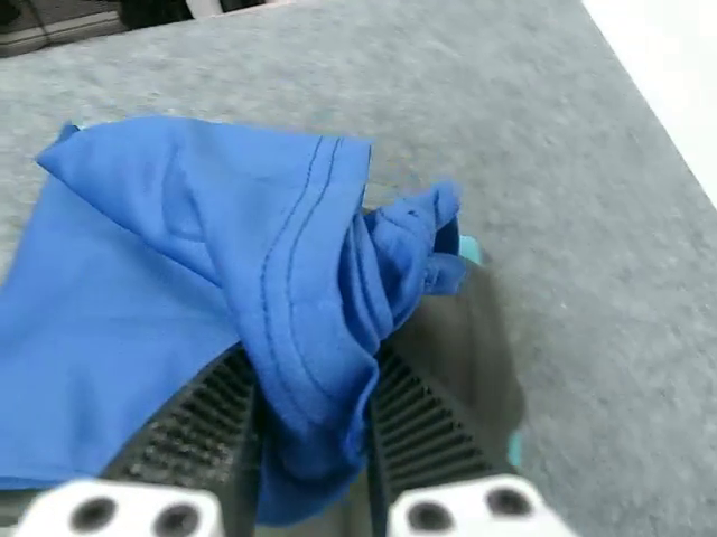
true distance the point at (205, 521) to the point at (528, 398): 0.229 meters
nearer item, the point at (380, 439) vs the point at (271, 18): the point at (380, 439)
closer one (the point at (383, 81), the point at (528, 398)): the point at (528, 398)
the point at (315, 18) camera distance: 0.332 meters
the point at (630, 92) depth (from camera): 0.333 meters
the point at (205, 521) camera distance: 0.072 meters
